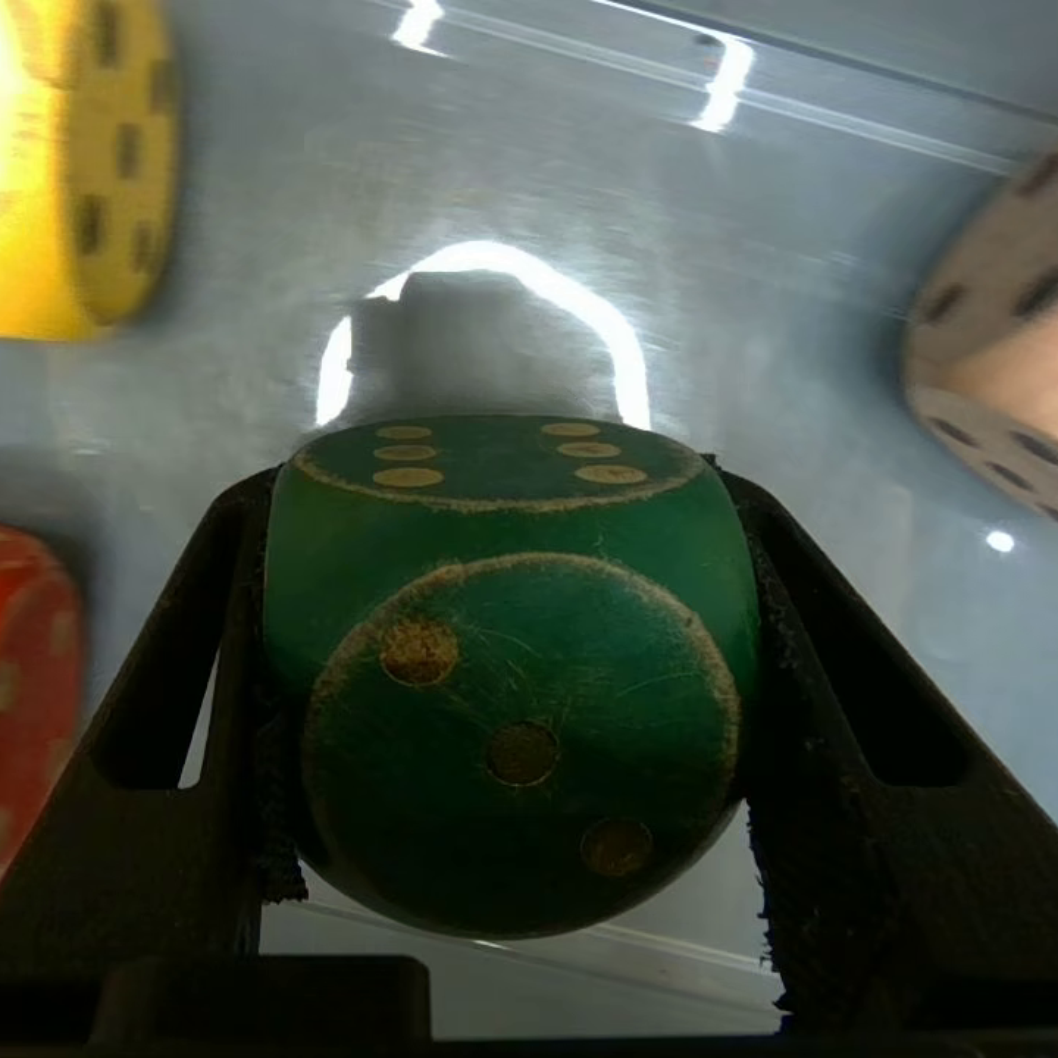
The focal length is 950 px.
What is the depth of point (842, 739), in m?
0.074
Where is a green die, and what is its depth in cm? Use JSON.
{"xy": [512, 600], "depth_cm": 7.4}
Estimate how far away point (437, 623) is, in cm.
7.4
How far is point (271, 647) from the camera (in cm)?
8.4
